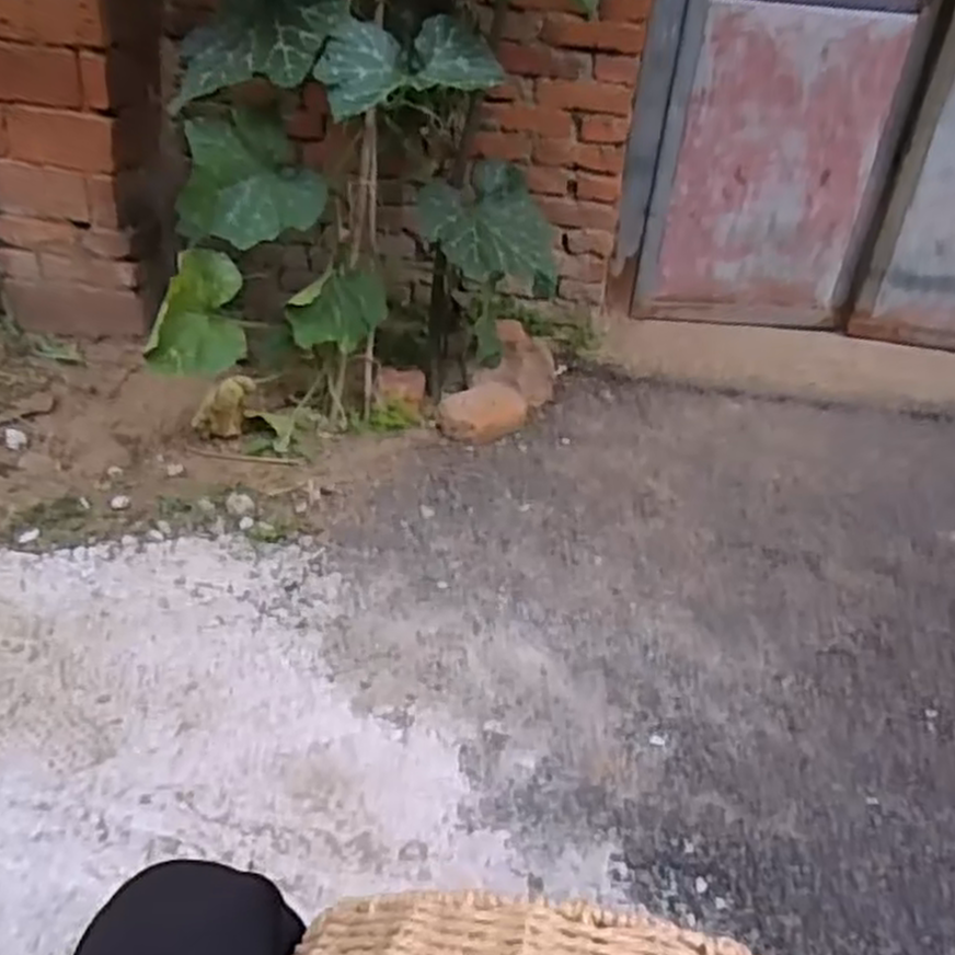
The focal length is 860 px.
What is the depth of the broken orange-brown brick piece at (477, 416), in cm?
184.0
